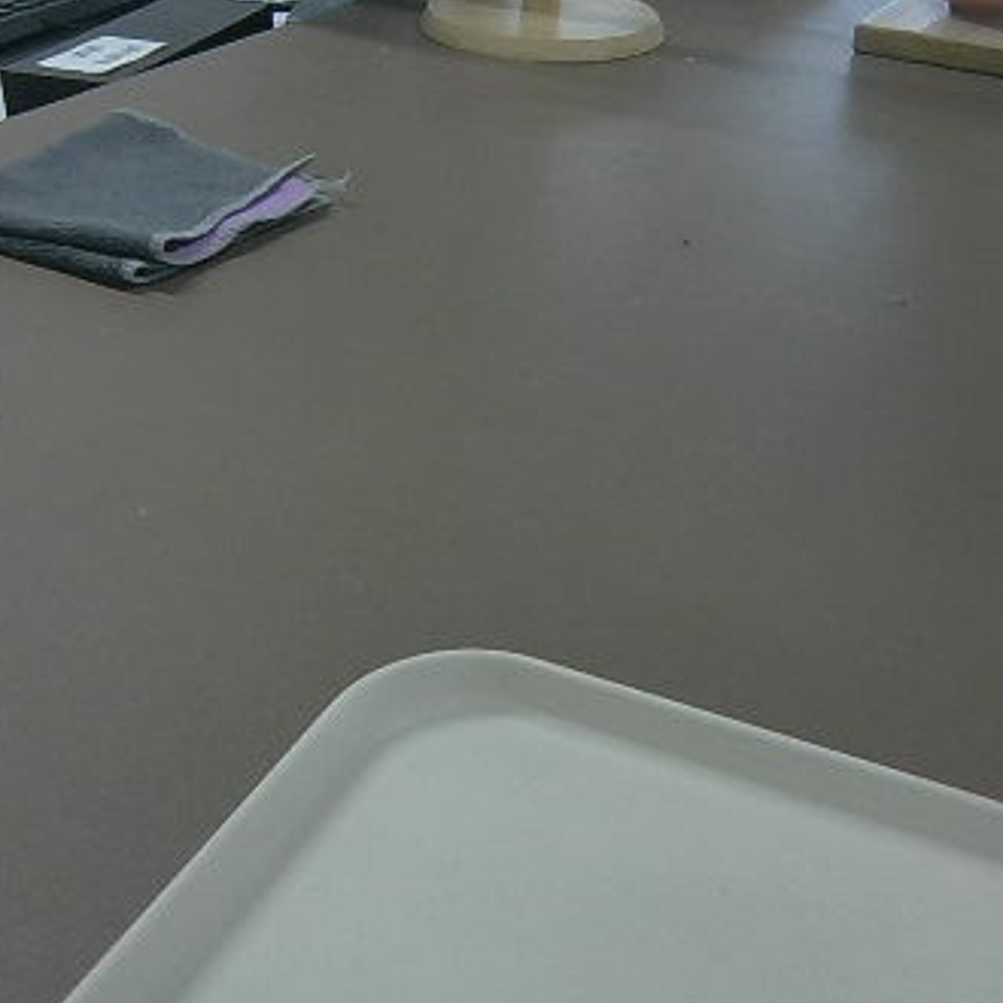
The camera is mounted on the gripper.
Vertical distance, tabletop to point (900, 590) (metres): 0.00
